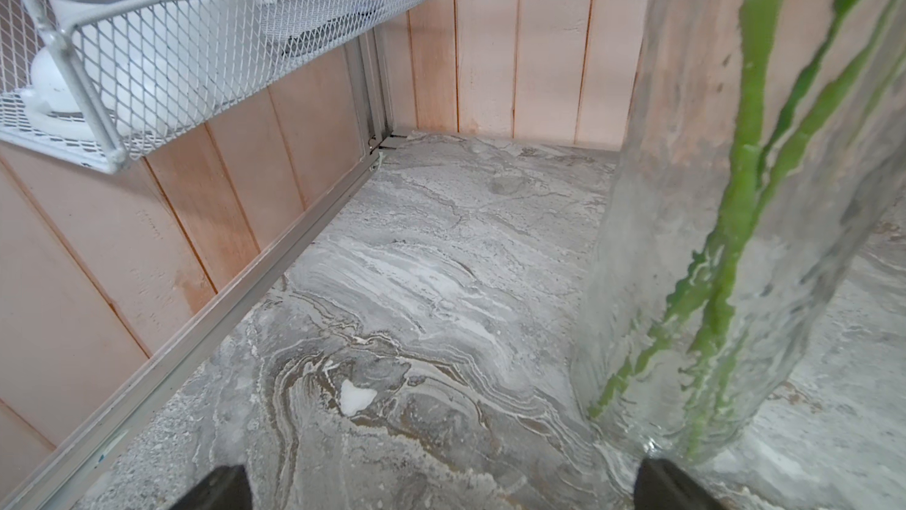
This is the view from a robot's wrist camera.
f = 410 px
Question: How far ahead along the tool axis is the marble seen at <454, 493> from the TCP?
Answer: 0.054 meters

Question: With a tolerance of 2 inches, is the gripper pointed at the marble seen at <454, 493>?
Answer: no

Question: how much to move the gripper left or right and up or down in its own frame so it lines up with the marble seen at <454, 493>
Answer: 0.006 meters to the right; 0.088 meters down

